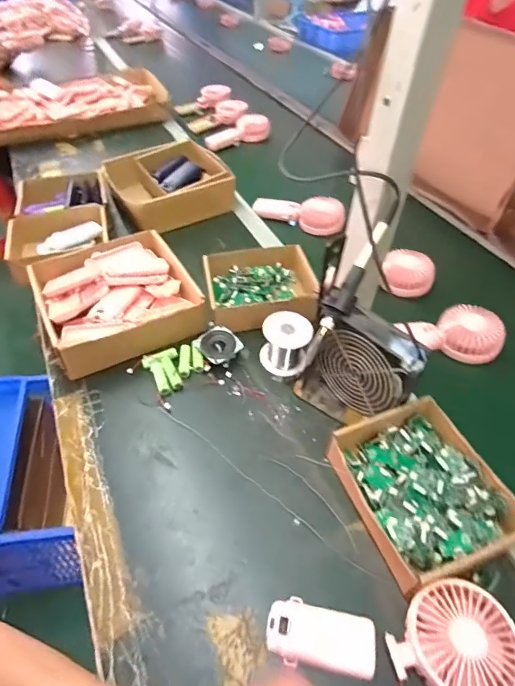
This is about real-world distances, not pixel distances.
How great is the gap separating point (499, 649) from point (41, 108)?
1.322 m

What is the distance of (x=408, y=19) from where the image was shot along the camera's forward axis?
373 mm

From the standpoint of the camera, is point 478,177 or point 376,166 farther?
point 478,177

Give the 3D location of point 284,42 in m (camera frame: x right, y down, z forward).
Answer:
(0.103, -1.135, 1.623)

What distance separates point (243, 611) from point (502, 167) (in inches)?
30.67

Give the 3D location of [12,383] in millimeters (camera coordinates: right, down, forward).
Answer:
(-580, 94, 1012)

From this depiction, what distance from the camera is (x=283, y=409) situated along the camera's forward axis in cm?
56.5

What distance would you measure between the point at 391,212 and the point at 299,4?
5.681ft

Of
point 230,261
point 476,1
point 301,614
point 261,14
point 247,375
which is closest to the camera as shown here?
point 301,614

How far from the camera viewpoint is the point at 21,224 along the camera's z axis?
72.3 centimetres

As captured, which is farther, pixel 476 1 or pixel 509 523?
pixel 476 1

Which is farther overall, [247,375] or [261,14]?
[261,14]

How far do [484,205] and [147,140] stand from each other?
0.833 m

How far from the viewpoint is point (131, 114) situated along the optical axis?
1115 mm

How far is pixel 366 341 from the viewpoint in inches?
19.31

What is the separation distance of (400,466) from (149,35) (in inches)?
78.13

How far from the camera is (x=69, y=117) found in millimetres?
1064

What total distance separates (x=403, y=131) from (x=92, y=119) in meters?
0.934

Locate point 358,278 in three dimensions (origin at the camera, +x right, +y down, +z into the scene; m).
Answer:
(0.107, -0.070, 0.466)

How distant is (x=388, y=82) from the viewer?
418 millimetres

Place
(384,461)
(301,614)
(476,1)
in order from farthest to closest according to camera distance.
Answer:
(476,1) > (384,461) > (301,614)

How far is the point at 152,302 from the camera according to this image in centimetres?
67.1

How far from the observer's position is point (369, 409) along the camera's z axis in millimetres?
534
